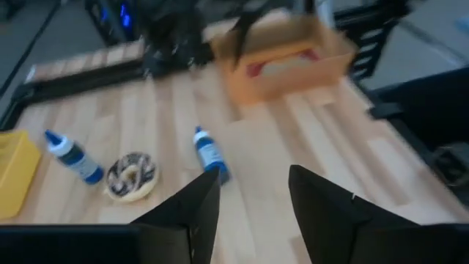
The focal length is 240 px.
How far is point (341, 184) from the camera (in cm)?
34.8
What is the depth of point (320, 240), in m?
0.08
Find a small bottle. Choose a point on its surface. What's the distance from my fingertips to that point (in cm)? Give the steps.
Where the fingertips would meet: pixel (257, 175), depth ≈ 11.0 cm
Small bottle: pixel (69, 153), depth ≈ 34.5 cm
Forward = object depth - fingertip depth = 34.5 - 11.0 = 23.5 cm
Right of the fingertips ≈ -25.4 cm
Down from the fingertips ≈ 0.9 cm
Straight-line distance = sqrt(forward^2 + right^2 + down^2) = sqrt(23.5^2 + (-25.4)^2 + 0.9^2) = 34.6 cm
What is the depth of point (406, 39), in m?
2.06
